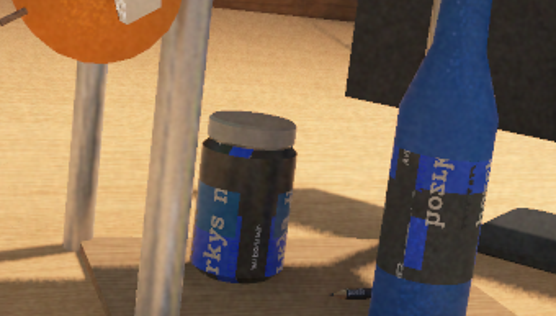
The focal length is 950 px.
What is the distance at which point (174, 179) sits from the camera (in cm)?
43.0

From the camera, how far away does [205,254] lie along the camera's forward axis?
2.077 feet

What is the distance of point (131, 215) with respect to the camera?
0.788 m

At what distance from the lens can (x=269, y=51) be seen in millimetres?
2176
